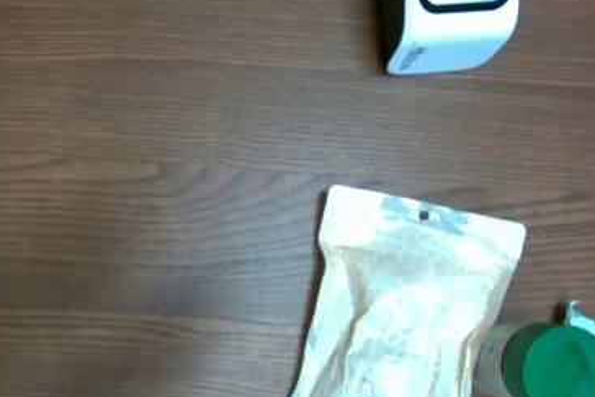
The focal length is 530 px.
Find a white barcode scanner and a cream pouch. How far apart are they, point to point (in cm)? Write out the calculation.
White barcode scanner: pixel (448, 12), depth: about 38.8 cm
Cream pouch: pixel (399, 347), depth: about 41.2 cm
Gap across the image: about 25.2 cm
Depth gap = 41.2 - 38.8 = 2.4 cm
Straight-line distance = sqrt(gap across the image^2 + depth gap^2) = sqrt(25.2^2 + 2.4^2) = 25.3 cm
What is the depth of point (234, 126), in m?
0.439
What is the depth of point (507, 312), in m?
0.448
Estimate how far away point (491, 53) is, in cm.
42.6
